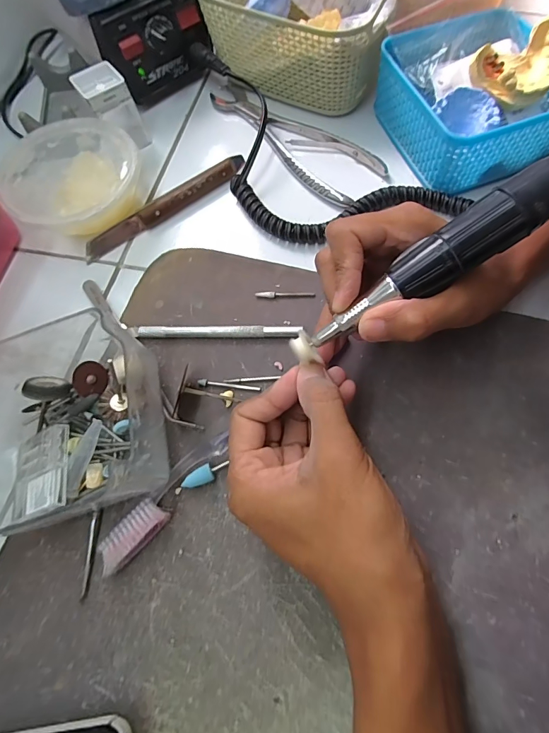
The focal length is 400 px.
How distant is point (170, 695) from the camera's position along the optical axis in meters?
0.232

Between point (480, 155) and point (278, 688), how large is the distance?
35.5 cm

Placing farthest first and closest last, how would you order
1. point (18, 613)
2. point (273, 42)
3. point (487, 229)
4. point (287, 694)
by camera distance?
point (273, 42), point (18, 613), point (287, 694), point (487, 229)

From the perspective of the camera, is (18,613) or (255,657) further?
(18,613)

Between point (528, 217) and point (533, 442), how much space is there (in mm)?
144

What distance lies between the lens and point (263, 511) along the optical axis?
0.197 meters

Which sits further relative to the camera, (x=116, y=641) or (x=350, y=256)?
(x=116, y=641)

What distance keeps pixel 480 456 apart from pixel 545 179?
164 millimetres

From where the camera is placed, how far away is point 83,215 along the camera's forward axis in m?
0.288

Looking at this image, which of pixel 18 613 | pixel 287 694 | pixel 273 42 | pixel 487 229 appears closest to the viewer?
pixel 487 229

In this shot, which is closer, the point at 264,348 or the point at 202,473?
the point at 202,473

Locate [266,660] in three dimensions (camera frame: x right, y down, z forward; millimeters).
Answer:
(-1, 145, 230)

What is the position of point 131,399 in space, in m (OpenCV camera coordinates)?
(-0.084, 0.016, 0.259)

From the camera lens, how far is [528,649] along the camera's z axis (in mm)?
214

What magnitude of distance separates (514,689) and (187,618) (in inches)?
6.68

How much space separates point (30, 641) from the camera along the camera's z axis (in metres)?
0.248

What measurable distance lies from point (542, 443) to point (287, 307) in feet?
0.622

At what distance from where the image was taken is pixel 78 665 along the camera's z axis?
24.2cm

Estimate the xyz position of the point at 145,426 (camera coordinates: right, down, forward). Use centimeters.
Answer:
(-7.4, 3.2, 25.7)

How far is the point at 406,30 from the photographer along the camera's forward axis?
0.280 metres

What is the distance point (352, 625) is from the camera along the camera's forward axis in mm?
179

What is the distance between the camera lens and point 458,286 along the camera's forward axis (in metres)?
0.192

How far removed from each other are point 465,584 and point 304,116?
14.97 inches
